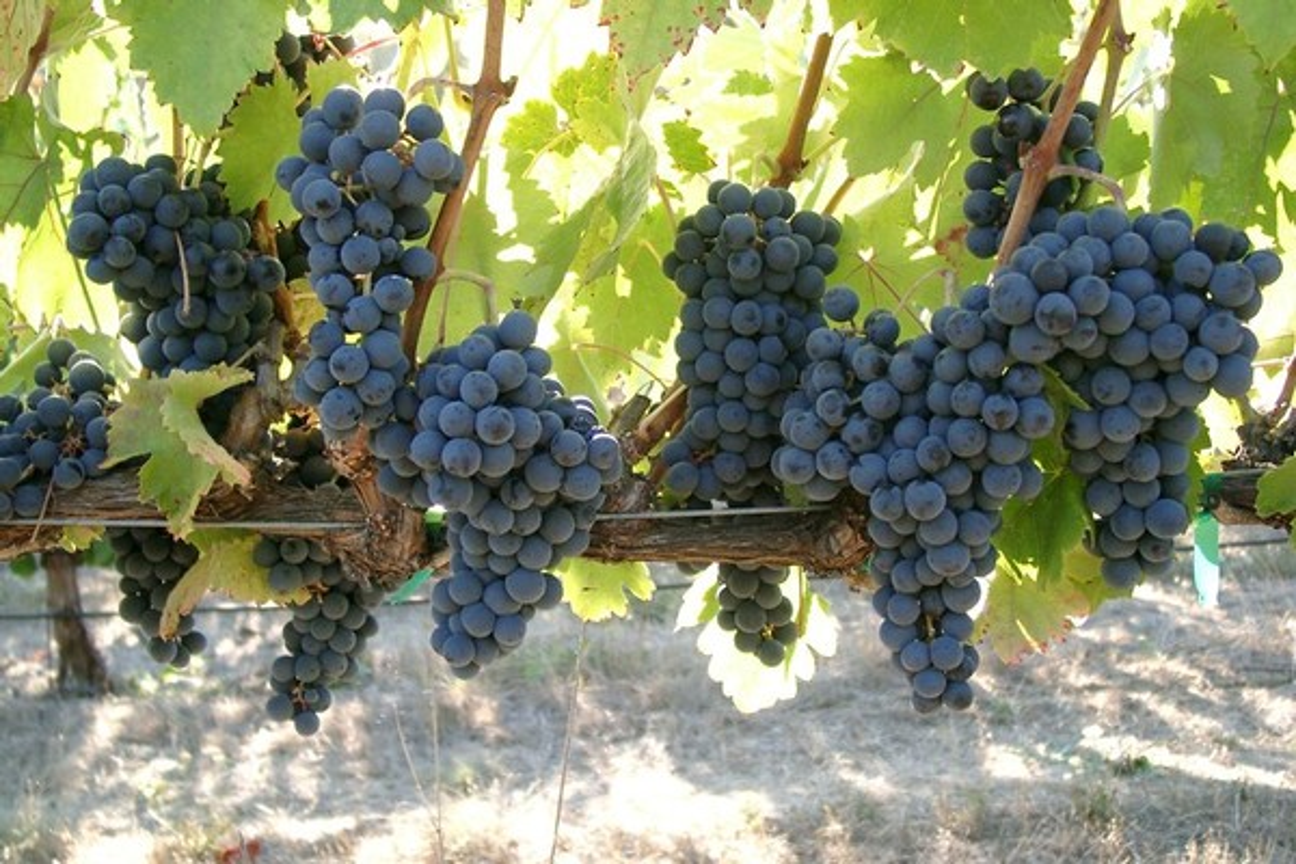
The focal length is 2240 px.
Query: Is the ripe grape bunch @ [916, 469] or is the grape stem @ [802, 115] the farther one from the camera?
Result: The grape stem.
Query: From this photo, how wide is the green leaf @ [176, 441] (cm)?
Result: 7 cm.
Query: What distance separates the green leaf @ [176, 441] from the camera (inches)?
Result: 41 in.
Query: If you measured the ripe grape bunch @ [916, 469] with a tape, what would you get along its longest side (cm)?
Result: 17 cm.
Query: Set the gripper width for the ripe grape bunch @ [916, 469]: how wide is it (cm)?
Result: 11 cm.
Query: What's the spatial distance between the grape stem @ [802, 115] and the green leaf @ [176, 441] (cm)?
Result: 36 cm.
